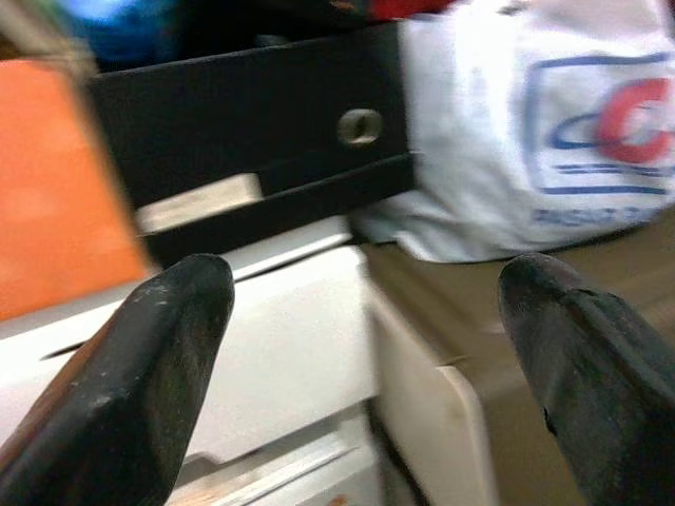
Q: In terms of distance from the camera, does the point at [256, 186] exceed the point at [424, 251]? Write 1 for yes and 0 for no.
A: 0
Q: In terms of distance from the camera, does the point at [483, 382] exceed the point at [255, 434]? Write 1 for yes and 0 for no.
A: 0
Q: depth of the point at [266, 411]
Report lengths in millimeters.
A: About 366 mm.
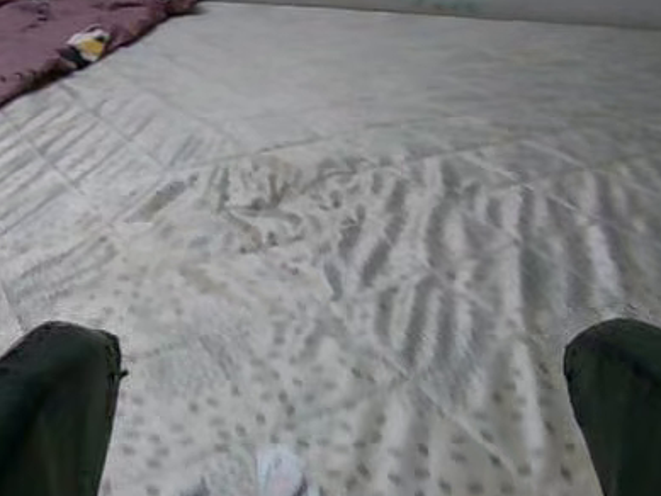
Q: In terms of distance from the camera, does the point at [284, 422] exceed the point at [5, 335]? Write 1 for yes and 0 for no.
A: 0
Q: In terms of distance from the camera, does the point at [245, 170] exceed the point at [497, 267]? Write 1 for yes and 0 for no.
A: 1
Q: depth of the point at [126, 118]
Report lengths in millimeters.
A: About 825 mm.
